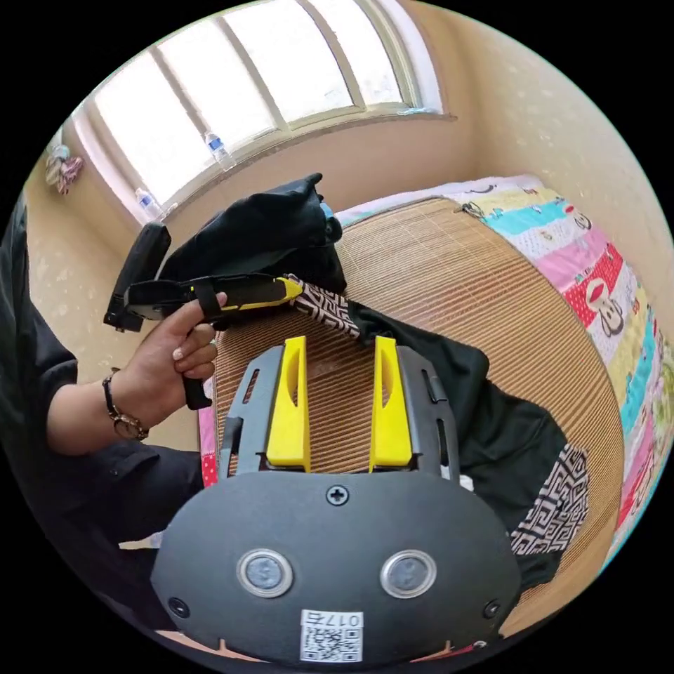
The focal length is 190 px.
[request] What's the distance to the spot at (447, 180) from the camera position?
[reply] 84.0 cm.
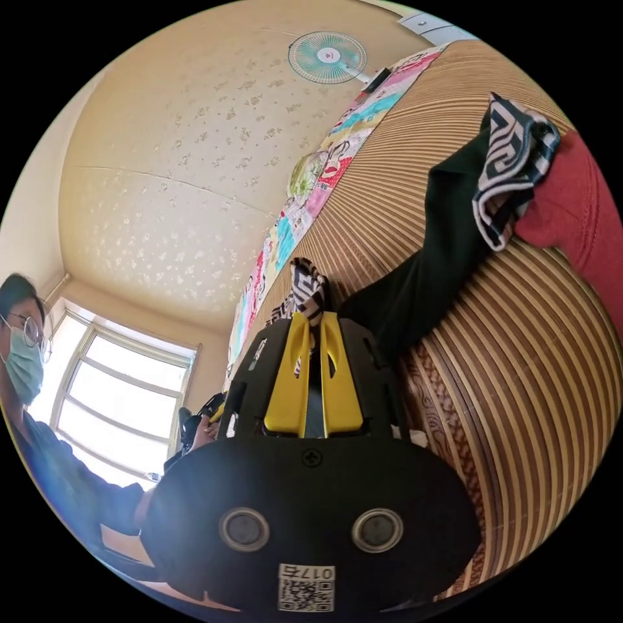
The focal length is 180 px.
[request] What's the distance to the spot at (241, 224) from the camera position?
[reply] 113.1 cm.
